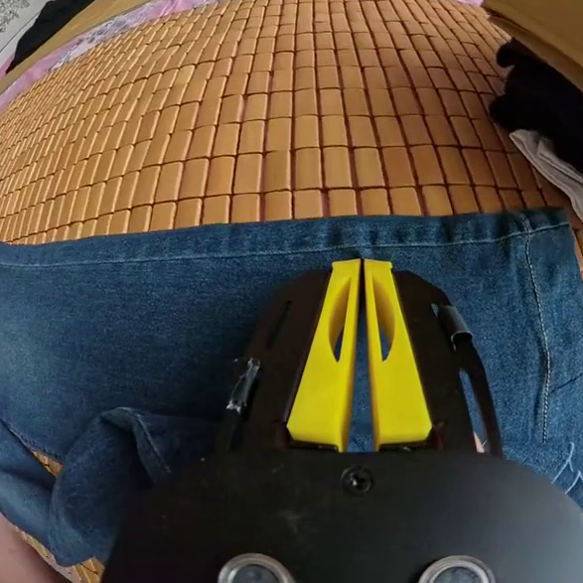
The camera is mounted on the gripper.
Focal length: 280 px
**Measure the straight-line distance from point (x=120, y=379) to point (x=353, y=173). (Unit: inches)**
Best guess: 8.7 inches.

**I'd like the distance from the camera to point (x=405, y=484). (Unit: inches)**
1.7 inches.

**Given 3 inches, is point (x=353, y=173) nearer the camera than that?**
No.

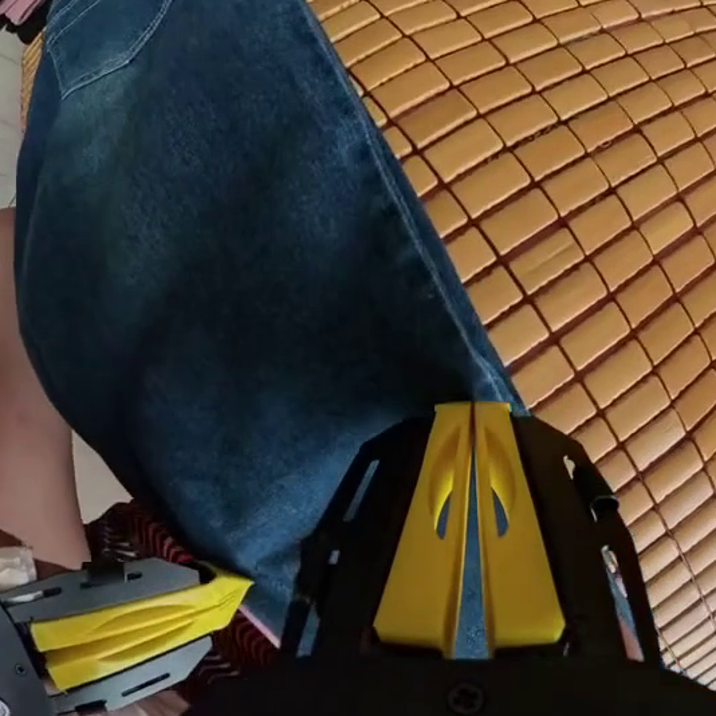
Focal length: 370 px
**Measure the straight-line distance from point (x=597, y=165) to point (x=512, y=350). (Unit: inches)**
Best guess: 4.7 inches.

**I'd like the distance from the camera to point (x=597, y=165). (Unit: inches)**
6.6 inches.

**Given 4 inches, is point (x=528, y=197) nearer the camera than that?**
No.

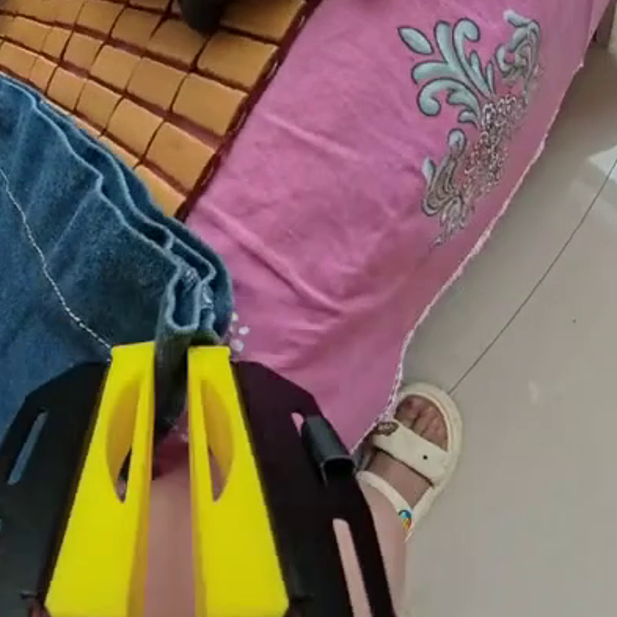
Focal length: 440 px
**Measure the straight-line distance from point (x=206, y=82) to point (x=299, y=132). (Unit: inches)**
Best guess: 1.9 inches.

**I'd like the distance from the camera to point (x=206, y=82). (Unit: inches)**
6.7 inches.

**Given 4 inches, is point (x=485, y=11) nearer the camera than that?**
No.

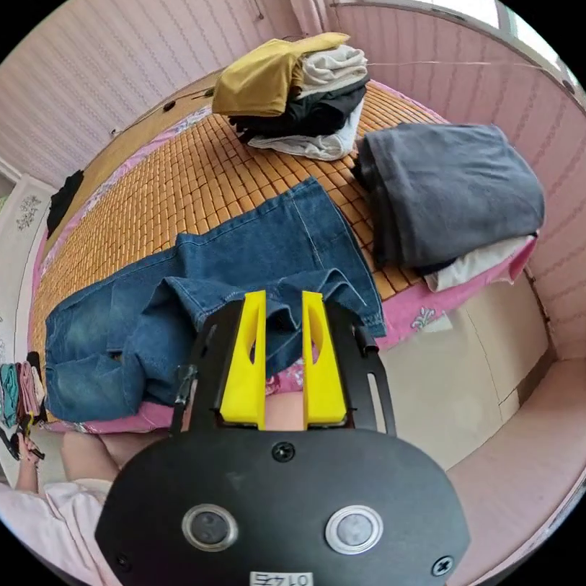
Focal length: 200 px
**Measure the straight-line distance from point (x=210, y=207) to point (x=424, y=318). (Unit: inches)**
Best guess: 16.3 inches.

**I'd like the distance from the camera to point (x=127, y=225). (Unit: inches)**
16.4 inches.

**Given 12 inches, is point (x=442, y=215) nearer the camera than that?**
Yes.

